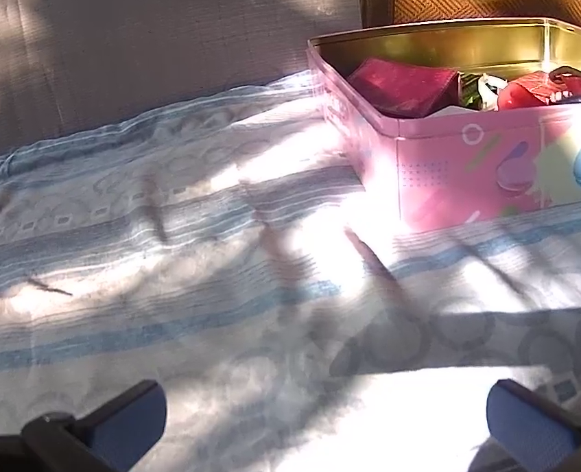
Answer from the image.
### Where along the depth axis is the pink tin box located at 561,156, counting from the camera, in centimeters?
28.2

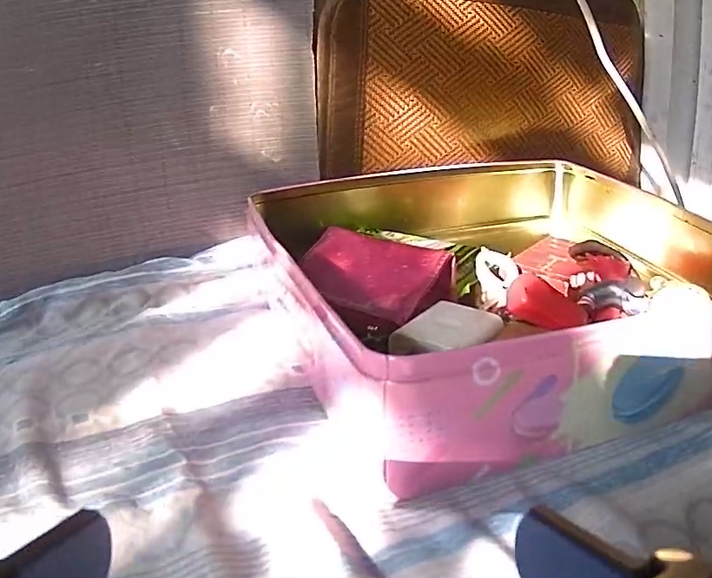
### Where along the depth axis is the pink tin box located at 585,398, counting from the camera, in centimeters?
28.9

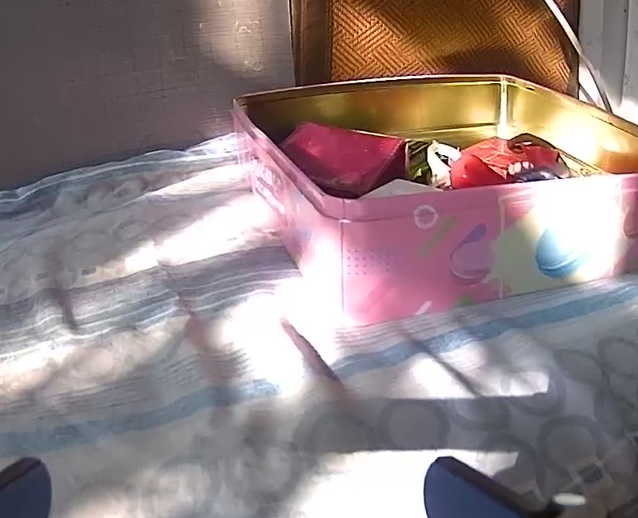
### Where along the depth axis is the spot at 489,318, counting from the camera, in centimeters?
31.7

